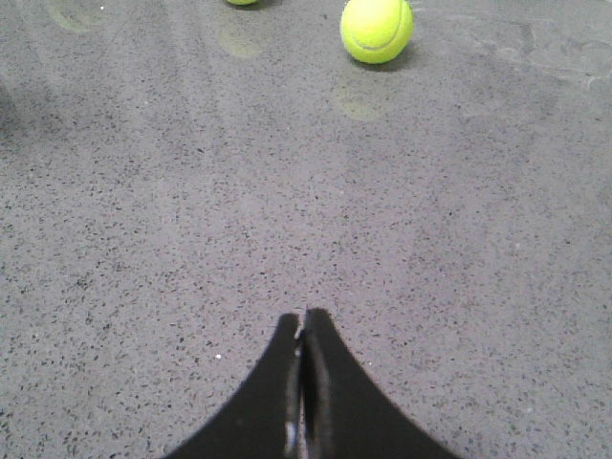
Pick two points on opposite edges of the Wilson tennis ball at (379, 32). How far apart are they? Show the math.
Real size ≈ 6.5 cm
Edges: (340, 32), (411, 32)
Size in the image = 411 - 340 = 71 px
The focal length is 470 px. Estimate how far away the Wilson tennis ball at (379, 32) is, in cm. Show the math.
Distance = focal length × real size / size in the image = 470 × 6.5 / 71 = 43.0 cm
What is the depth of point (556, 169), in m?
0.371
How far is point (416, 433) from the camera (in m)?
0.067
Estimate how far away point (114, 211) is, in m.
0.315
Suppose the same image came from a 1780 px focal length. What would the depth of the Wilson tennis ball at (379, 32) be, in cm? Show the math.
Distance = focal length × real size / size in the image = 1780 × 6.5 / 71 = 163.0 cm
